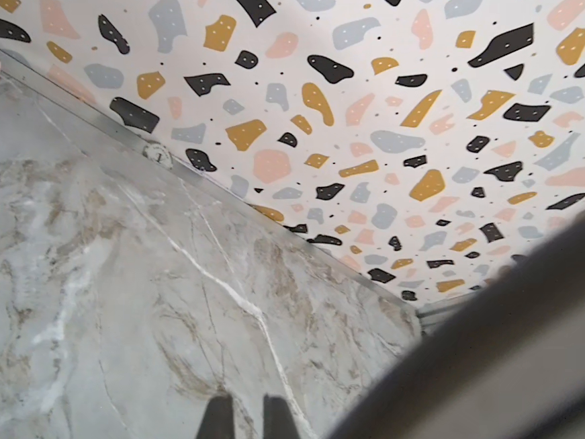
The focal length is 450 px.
### For this image, is the camera closer to the spot at (542,198) or not, when compared with the spot at (459,113)? Answer yes or no.
no

### The spot at (104,430) or the spot at (476,202): which one is farther away from the camera?
the spot at (476,202)

### Does the spot at (162,353) sit beyond the 20 cm mark from the camera? Answer yes or no.
yes

### Between the spot at (542,198) and the spot at (45,393), how far is it in centimetres?
61.4 cm

### What's the distance from my viewpoint to the spot at (167,234) in centimetres?
48.1 cm

### I want to know how far the spot at (45,393) is from the camera. In centimetres, please.
34.4 cm

